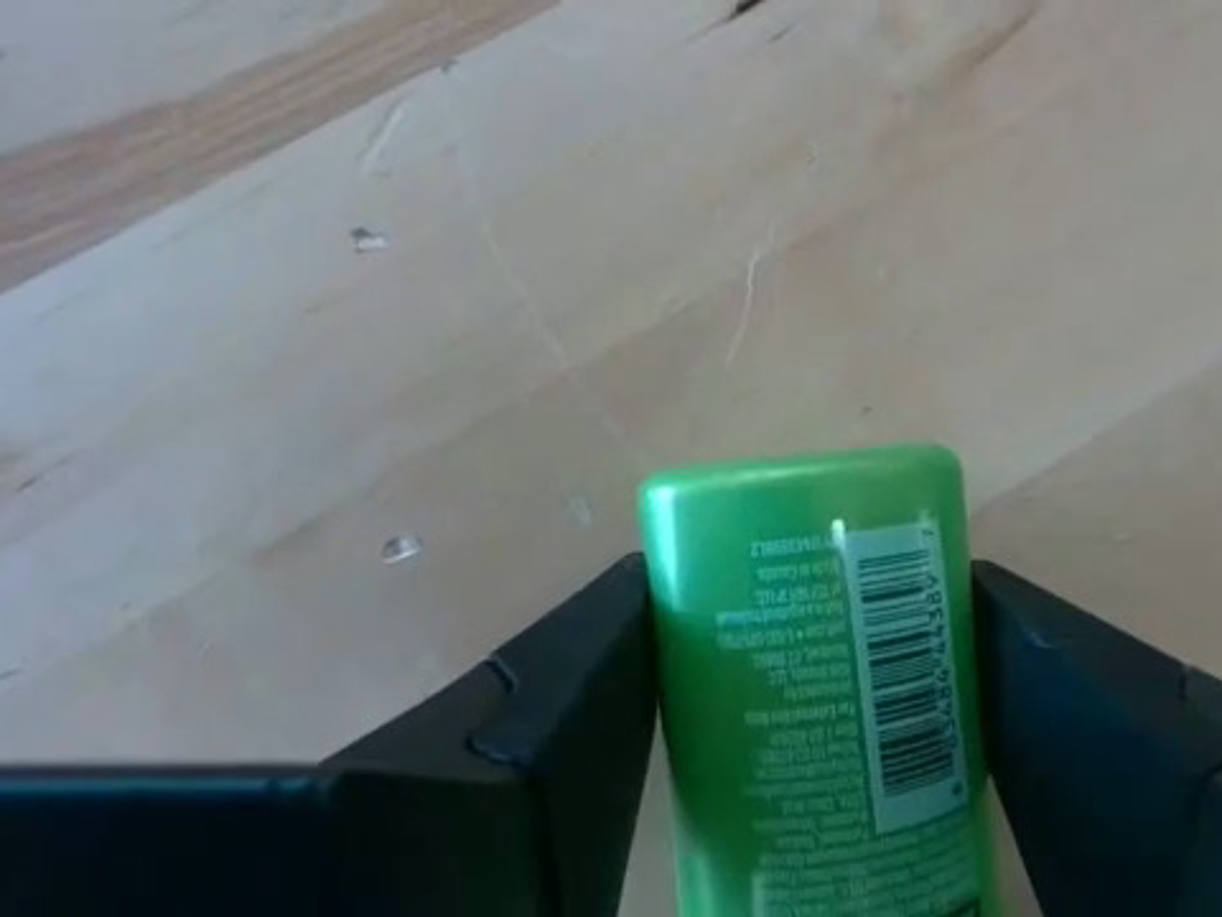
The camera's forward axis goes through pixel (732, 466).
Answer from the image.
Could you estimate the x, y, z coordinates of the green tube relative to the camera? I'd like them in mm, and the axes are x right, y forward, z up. (7, 77, -8)
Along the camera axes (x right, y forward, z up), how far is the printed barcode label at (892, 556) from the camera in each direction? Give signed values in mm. (15, 78, -9)
